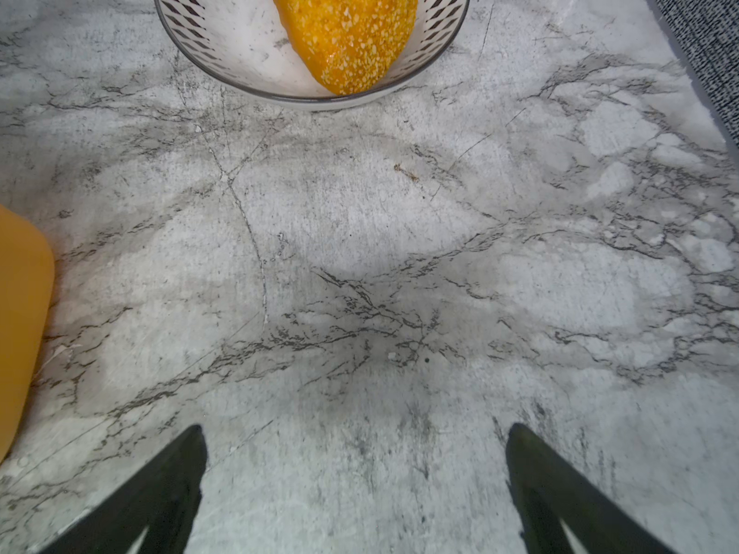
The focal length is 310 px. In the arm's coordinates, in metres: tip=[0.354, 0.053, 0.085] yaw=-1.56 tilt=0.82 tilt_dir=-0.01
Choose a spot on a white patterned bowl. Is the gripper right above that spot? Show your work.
White patterned bowl: at (231, 37)
Where the gripper would land: (354, 424)
Gap right in the image ≈ -0.094 m
Gap up in the image ≈ 0.243 m
Image right, in the arm's axes = (cos(yaw), sin(yaw)) = (cos(-1.56), sin(-1.56)) = (0.011, -1.000)
Image up, in the arm's axes = (-sin(yaw), cos(yaw)) = (1.000, 0.011)
Move = gap right · image right + gap up · image up = -0.094 · (0.011, -1.000) + 0.243 · (1.000, 0.011) = (0.242, 0.097) m
Target = tip + move = (0.354, 0.053) + (0.242, 0.097) = (0.596, 0.150) m
Length of the move = √(0.242² + 0.097²) = 0.261 m
Lined up (within 0.02 m)? 0.261 ≥ 0.02, so no
